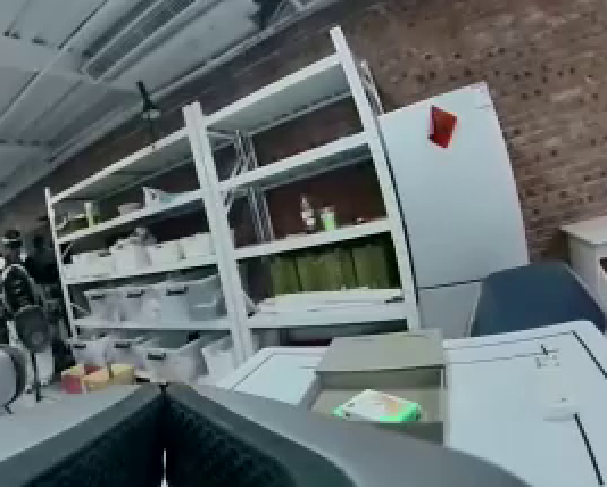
Where in the image can you see a green package? Answer: (378, 410)
